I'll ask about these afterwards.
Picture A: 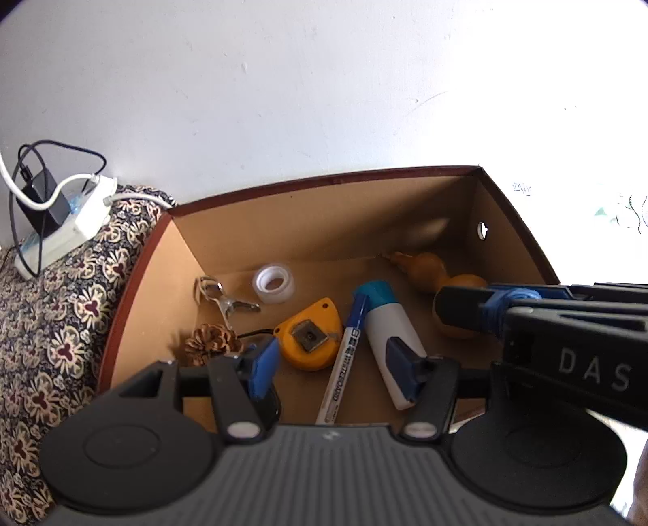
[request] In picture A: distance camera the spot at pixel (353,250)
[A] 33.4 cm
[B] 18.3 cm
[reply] A
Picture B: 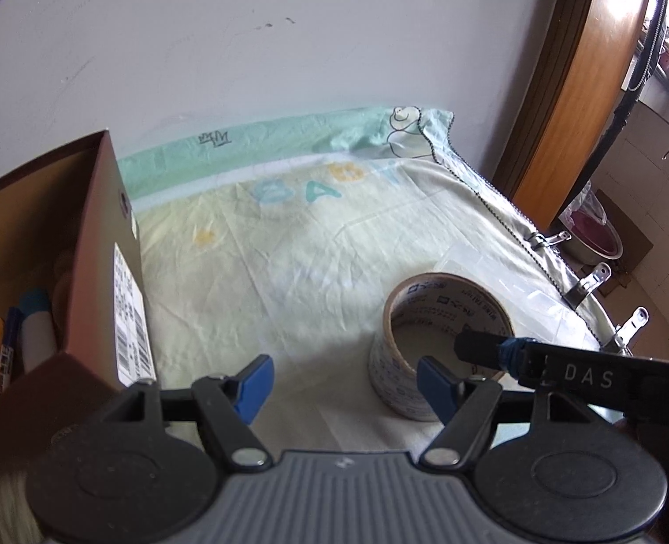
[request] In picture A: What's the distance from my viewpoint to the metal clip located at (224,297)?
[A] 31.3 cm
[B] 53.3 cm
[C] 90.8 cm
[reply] A
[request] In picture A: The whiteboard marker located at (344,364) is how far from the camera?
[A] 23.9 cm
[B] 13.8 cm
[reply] A
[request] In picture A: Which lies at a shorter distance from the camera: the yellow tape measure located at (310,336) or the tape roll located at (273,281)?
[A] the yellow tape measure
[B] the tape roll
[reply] A
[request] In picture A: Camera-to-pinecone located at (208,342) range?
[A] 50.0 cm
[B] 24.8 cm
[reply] B
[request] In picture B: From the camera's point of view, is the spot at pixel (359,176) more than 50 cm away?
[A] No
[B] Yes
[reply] A
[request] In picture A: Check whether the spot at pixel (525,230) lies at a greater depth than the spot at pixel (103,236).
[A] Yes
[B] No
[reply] B
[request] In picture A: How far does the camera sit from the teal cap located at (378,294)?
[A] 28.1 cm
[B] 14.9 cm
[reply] A
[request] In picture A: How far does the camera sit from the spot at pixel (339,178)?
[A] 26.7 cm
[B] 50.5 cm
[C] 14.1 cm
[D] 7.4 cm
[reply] A
